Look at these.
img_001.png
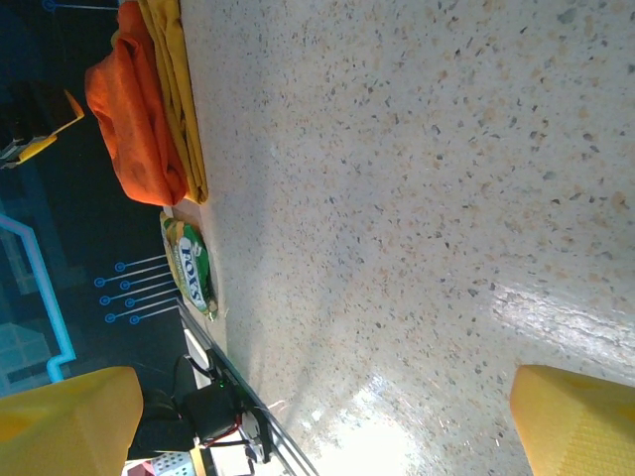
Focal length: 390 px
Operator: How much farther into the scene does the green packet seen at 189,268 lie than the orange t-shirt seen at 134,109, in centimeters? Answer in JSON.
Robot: {"estimate_cm": 14.7}
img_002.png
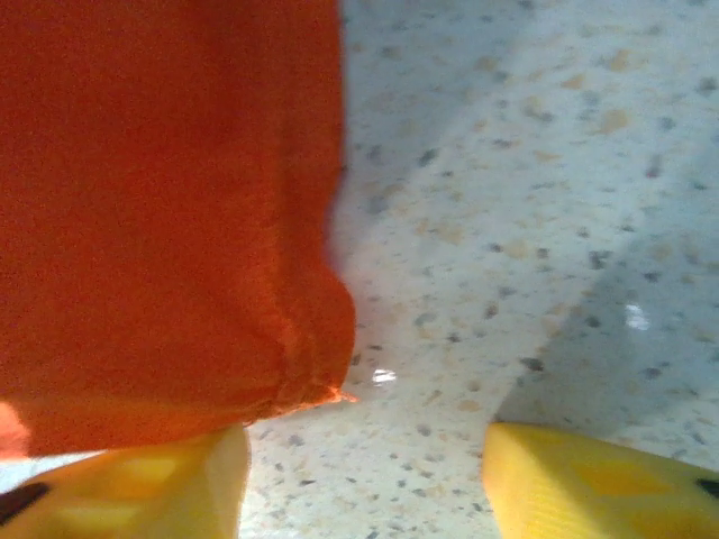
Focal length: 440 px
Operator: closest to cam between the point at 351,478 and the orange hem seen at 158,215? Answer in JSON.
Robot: {"estimate": "orange hem seen at 158,215"}
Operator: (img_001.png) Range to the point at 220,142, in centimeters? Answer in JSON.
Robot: {"estimate_cm": 35.3}
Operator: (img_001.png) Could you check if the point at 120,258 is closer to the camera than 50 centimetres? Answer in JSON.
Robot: {"estimate": false}
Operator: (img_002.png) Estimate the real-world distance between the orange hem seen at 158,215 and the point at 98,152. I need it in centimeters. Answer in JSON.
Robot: {"estimate_cm": 1.5}
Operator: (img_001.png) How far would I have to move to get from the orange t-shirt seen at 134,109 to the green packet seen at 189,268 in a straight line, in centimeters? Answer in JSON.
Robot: {"estimate_cm": 21.8}
